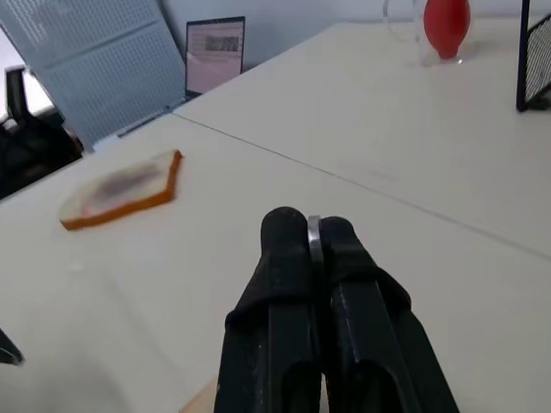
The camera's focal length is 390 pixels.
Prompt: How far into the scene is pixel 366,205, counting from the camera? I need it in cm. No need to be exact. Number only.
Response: 30

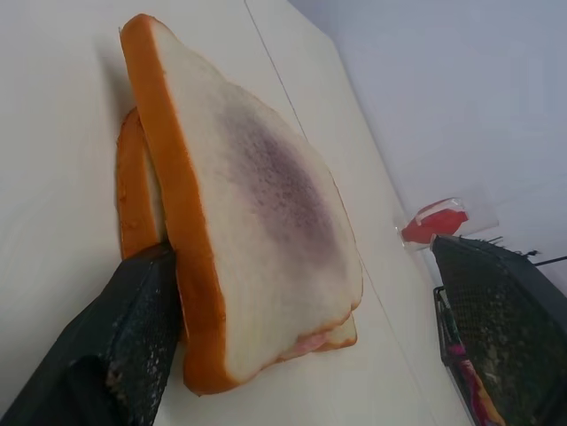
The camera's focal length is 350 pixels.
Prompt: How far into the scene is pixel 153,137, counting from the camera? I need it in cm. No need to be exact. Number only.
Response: 10

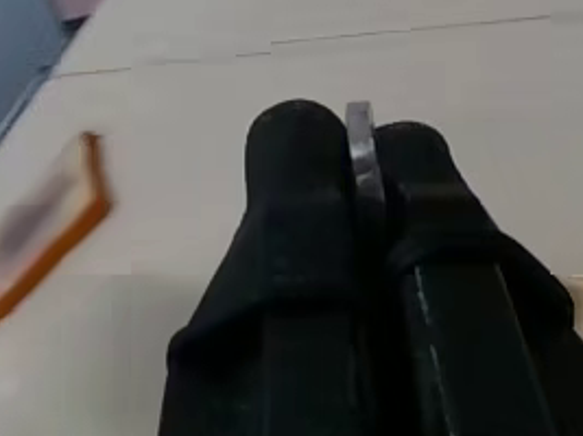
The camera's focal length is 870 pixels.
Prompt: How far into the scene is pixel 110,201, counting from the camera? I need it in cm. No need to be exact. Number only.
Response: 52

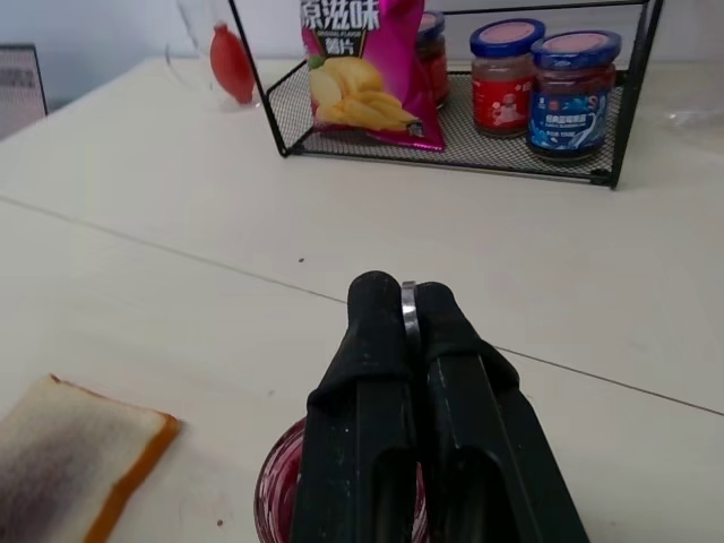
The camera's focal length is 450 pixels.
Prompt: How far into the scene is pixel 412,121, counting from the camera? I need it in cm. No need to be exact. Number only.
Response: 38

